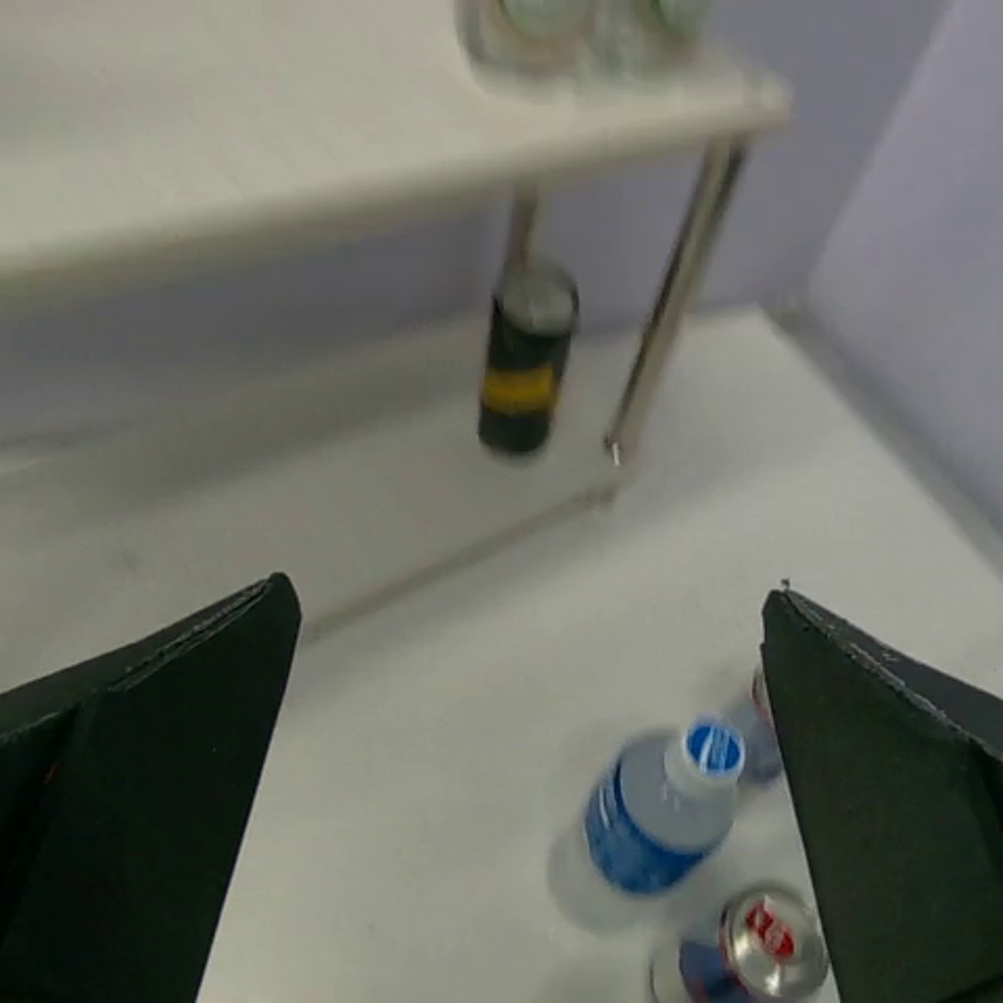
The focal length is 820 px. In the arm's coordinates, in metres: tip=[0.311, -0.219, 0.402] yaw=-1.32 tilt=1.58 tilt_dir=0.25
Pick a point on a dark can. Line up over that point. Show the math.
Dark can: at (535, 301)
Going straight down, the gripper lands at: (396, 990)
Gap right in the image: about 0.026 m
Gap up in the image: about 0.340 m
Image right, in the arm's axes = (cos(yaw), sin(yaw)) = (cos(-1.32), sin(-1.32)) = (0.248, -0.969)
Image up, in the arm's axes = (-sin(yaw), cos(yaw)) = (0.969, 0.248)
Move = gap right * image right + gap up * image up = 0.026 * (0.248, -0.969) + 0.340 * (0.969, 0.248) = (0.336, 0.059) m
Target = tip + move = (0.311, -0.219) + (0.336, 0.059) = (0.647, -0.160) m
Length of the move = sqrt(0.336^2 + 0.059^2) = 0.341 m
Lined up already (within 0.02 m)? 0.341 >= 0.02, so no
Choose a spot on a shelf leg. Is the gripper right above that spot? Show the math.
Shelf leg: at (721, 166)
Going straight down, the gripper lands at: (396, 990)
Gap right in the image: about 0.112 m
Gap up in the image: about 0.357 m
Image right, in the arm's axes = (cos(yaw), sin(yaw)) = (cos(-1.32), sin(-1.32)) = (0.248, -0.969)
Image up, in the arm's axes = (-sin(yaw), cos(yaw)) = (0.969, 0.248)
Move = gap right * image right + gap up * image up = 0.112 * (0.248, -0.969) + 0.357 * (0.969, 0.248) = (0.374, -0.020) m
Target = tip + move = (0.311, -0.219) + (0.374, -0.020) = (0.685, -0.239) m
Length of the move = sqrt(0.374^2 + (-0.020)^2) = 0.375 m
Lined up (within 0.02 m)? 0.375 >= 0.02, so no
